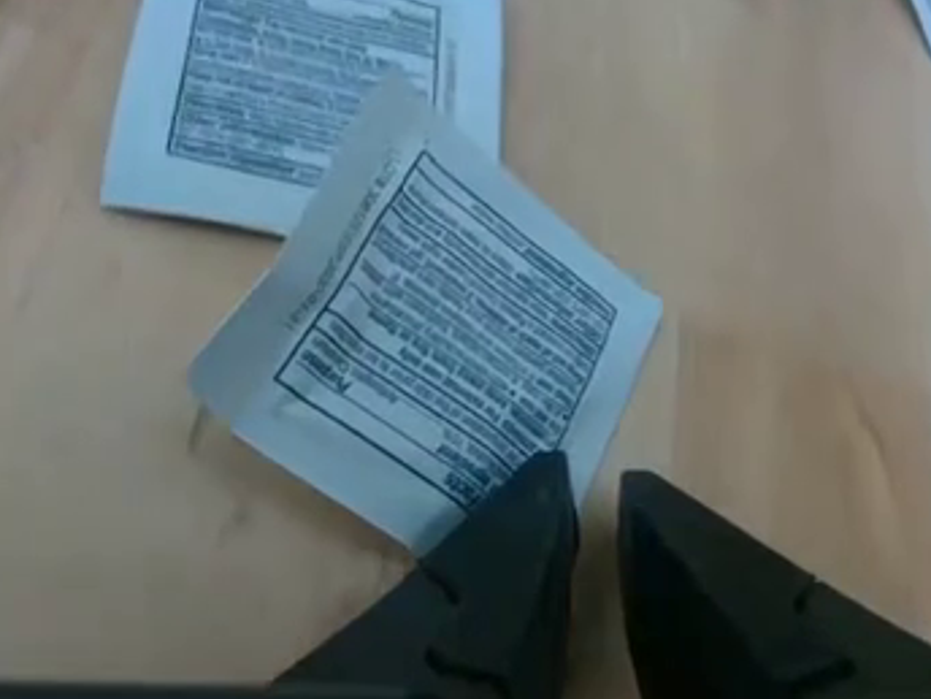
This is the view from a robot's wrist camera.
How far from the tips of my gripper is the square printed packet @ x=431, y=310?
30 millimetres.

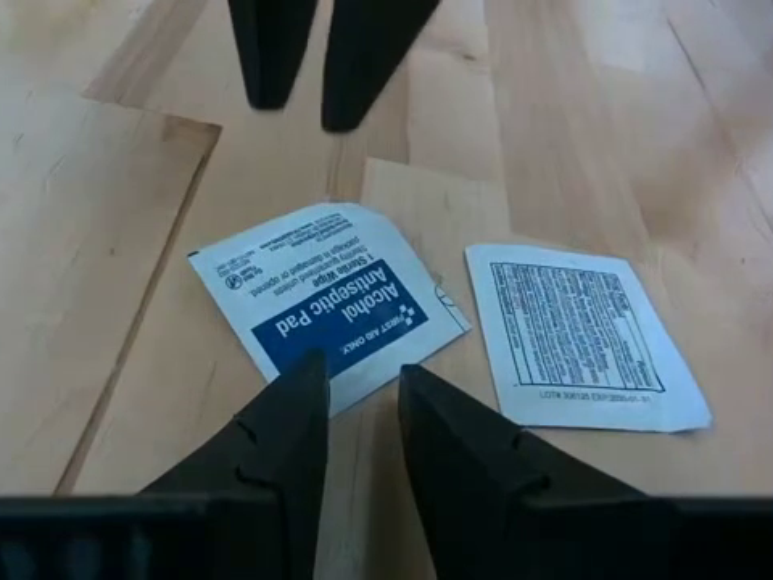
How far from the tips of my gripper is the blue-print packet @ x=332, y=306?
18 millimetres.

